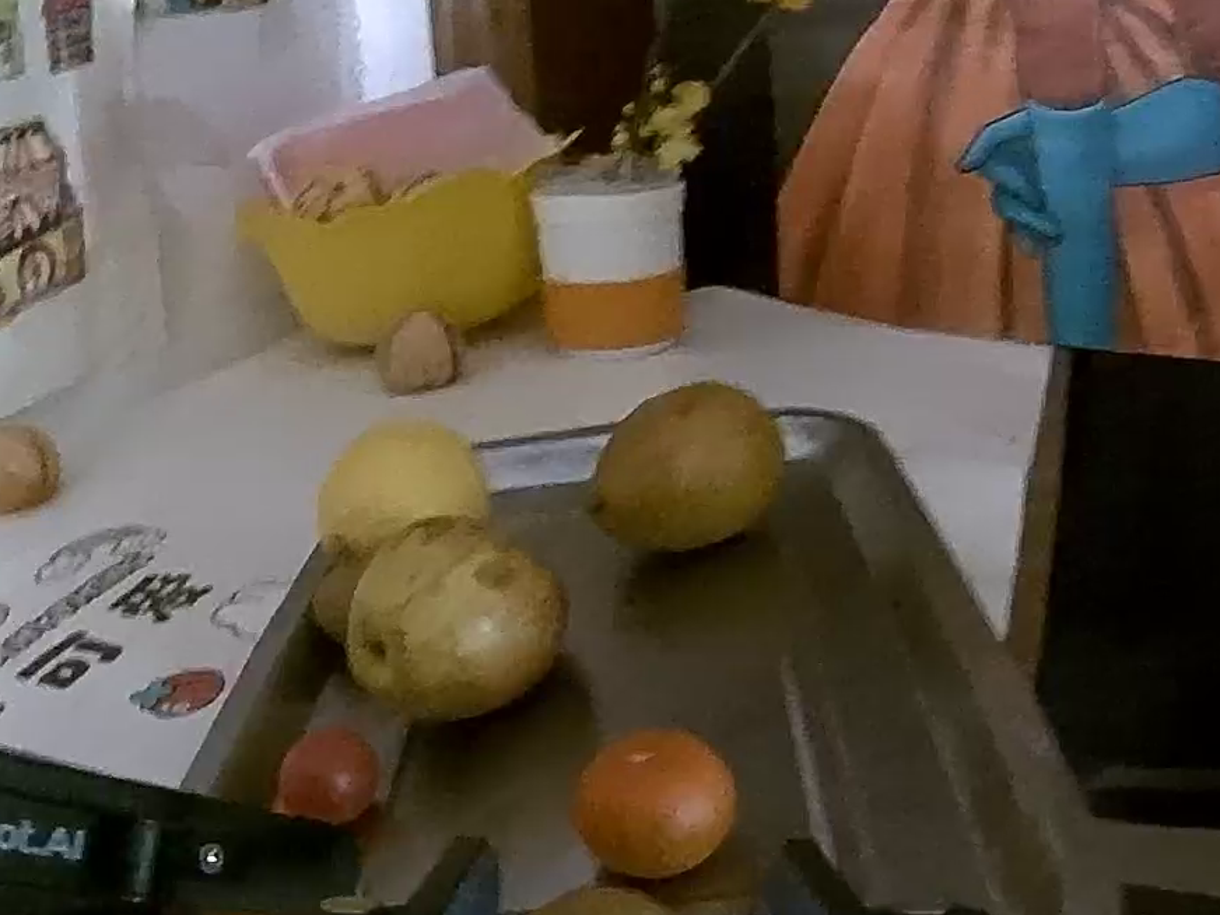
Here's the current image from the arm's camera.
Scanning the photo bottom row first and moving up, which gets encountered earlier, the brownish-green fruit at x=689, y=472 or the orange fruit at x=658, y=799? the orange fruit
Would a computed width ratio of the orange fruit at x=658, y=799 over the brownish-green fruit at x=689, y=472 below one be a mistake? no
